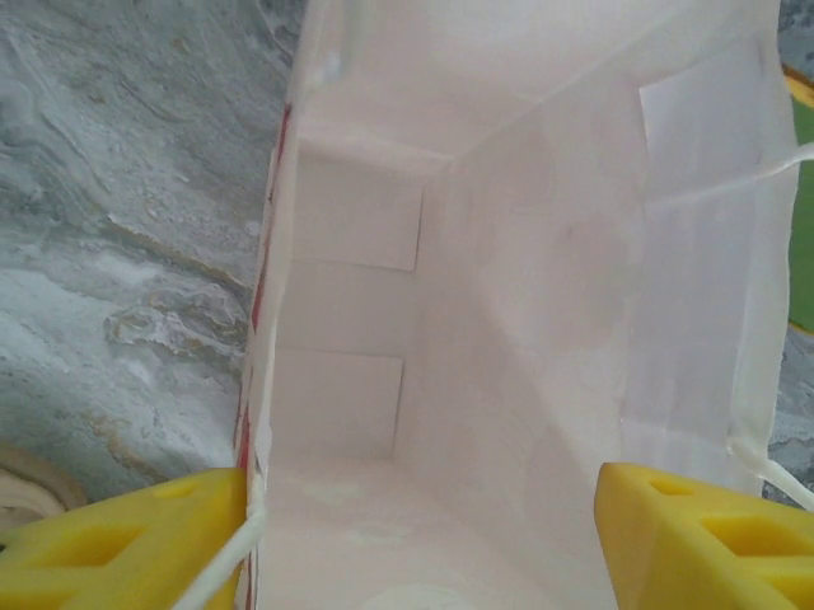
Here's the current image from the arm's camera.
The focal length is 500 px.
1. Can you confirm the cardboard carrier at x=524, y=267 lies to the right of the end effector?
Yes.
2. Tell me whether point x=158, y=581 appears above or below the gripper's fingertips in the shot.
Below.
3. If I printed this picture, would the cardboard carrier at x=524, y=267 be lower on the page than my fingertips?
No.
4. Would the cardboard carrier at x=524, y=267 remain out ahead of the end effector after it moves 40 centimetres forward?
No.
